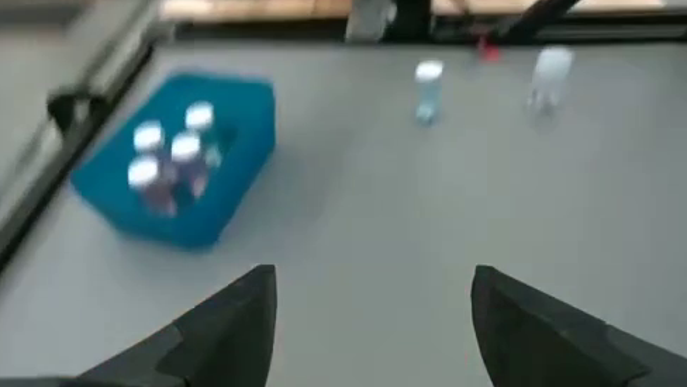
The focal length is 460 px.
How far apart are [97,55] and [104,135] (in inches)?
86.77

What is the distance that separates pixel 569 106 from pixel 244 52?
0.422 m

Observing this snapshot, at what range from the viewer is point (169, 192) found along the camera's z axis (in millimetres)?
421

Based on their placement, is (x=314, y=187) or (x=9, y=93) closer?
(x=314, y=187)

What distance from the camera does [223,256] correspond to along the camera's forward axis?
1.357ft

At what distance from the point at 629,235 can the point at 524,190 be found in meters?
0.095

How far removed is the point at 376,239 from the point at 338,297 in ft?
0.217

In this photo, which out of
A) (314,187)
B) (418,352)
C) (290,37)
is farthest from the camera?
(290,37)

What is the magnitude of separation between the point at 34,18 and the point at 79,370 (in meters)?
3.150

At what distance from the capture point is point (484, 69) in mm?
568

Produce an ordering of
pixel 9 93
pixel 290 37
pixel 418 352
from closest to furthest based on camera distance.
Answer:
pixel 418 352
pixel 290 37
pixel 9 93

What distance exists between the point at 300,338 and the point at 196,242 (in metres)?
0.132

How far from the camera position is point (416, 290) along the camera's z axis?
0.379 meters

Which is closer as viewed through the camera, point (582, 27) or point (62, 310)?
point (62, 310)

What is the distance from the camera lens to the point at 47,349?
0.367 m

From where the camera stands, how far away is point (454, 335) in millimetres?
352

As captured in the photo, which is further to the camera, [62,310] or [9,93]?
[9,93]

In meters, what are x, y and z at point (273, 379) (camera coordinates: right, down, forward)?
(-0.053, 0.142, 0.343)

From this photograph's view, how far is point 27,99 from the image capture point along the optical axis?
2.161 metres

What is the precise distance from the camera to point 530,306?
0.269 ft

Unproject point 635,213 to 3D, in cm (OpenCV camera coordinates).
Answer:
(26.1, 1.8, 41.0)

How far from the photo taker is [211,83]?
1.614 feet

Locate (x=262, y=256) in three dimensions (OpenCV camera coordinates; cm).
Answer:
(-7.3, 5.7, 41.0)
